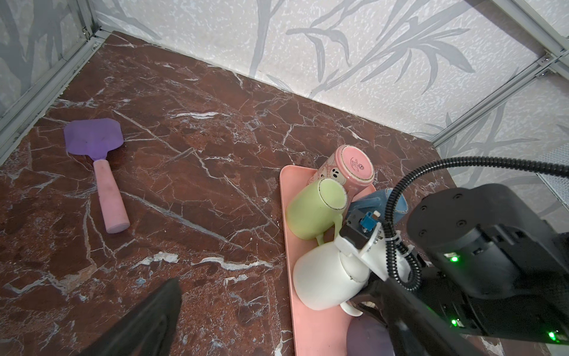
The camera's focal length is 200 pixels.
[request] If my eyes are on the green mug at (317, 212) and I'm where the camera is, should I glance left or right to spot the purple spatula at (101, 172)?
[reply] left
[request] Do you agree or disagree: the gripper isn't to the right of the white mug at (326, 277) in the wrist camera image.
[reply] agree
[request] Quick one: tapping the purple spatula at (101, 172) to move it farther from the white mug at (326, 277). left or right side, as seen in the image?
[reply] right
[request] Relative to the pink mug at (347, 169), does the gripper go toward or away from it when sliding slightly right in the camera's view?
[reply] toward
